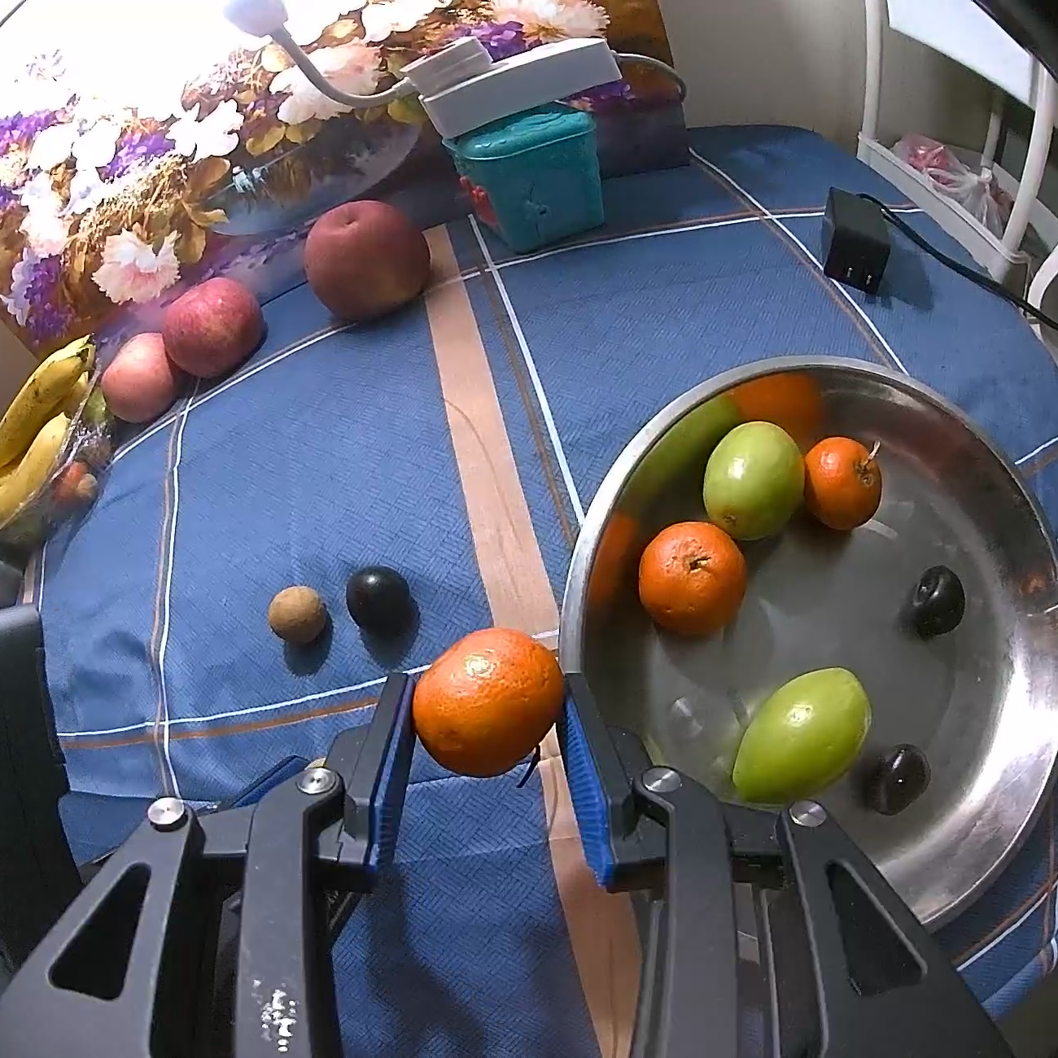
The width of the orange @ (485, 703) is 0.028 m.
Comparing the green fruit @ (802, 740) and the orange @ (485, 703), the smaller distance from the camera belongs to the orange.
